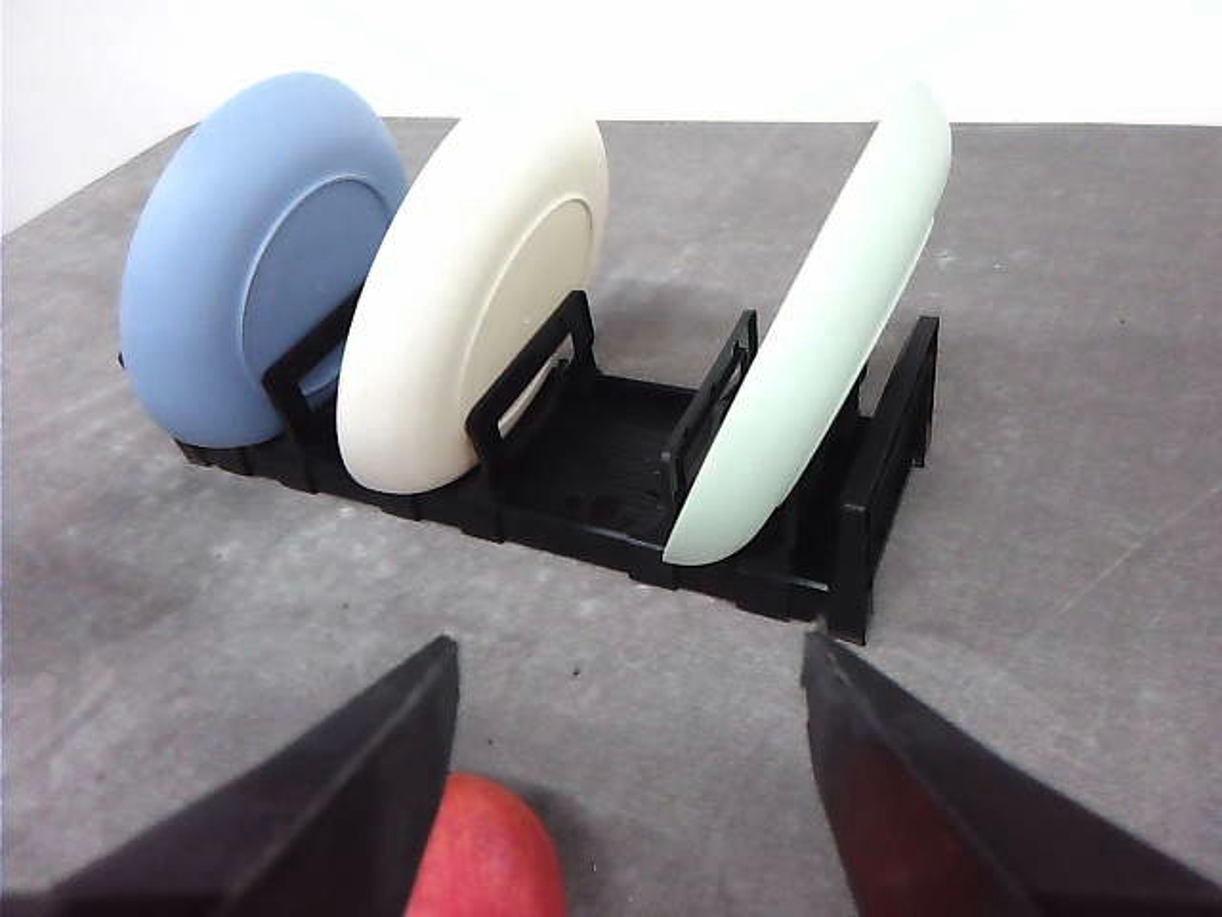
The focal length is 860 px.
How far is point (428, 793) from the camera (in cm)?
11.0
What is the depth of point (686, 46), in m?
0.723
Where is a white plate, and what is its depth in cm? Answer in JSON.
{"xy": [850, 281], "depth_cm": 24.4}
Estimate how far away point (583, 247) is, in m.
0.424
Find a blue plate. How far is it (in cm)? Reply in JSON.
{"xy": [270, 211], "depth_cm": 39.3}
